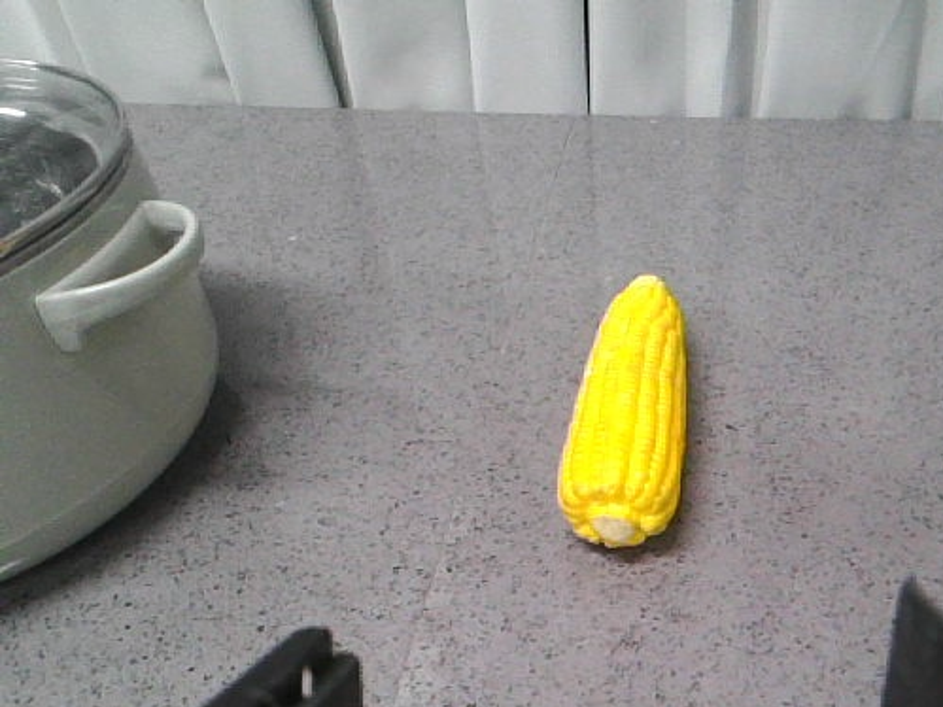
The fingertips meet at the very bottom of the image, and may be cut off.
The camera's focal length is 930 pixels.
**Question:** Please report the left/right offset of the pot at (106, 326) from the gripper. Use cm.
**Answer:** left by 19.2 centimeters

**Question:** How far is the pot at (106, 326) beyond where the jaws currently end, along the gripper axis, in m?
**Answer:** around 0.248 meters

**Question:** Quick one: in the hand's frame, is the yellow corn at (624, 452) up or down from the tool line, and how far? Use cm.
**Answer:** down by 6.9 centimeters

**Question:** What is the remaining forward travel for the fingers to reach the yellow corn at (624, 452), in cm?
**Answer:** around 25.1 centimeters

